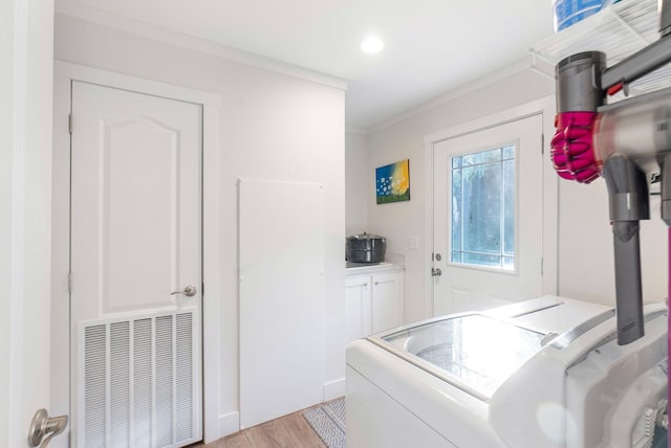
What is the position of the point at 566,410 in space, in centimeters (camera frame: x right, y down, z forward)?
(38, 31, 51)

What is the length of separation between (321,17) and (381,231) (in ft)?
7.11

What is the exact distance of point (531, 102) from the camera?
6.59 ft

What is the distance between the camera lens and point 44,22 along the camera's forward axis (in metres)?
0.64

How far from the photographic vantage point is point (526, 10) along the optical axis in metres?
1.59

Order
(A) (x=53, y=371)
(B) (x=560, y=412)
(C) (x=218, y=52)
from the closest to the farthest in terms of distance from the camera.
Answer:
(B) (x=560, y=412) < (A) (x=53, y=371) < (C) (x=218, y=52)

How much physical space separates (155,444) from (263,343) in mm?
754

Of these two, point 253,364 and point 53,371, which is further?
point 253,364

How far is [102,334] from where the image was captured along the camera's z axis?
1.62 meters

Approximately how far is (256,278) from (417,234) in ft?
5.09

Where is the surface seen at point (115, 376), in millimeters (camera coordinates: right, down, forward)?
(-1156, 803, 1644)

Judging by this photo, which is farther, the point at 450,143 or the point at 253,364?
the point at 450,143

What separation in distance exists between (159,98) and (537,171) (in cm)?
232

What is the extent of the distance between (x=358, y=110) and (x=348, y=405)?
2.57m

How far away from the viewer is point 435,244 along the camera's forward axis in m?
2.70

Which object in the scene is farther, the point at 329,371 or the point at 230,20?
the point at 329,371

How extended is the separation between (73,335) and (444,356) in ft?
5.77

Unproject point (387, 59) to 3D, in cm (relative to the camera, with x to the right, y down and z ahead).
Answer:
(34, -109, 206)

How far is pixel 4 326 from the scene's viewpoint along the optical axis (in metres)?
0.50

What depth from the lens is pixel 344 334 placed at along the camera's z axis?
2.41 metres

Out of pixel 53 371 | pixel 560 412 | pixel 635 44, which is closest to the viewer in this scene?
pixel 560 412

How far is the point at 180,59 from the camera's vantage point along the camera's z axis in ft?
5.96

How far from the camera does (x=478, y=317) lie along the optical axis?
130cm
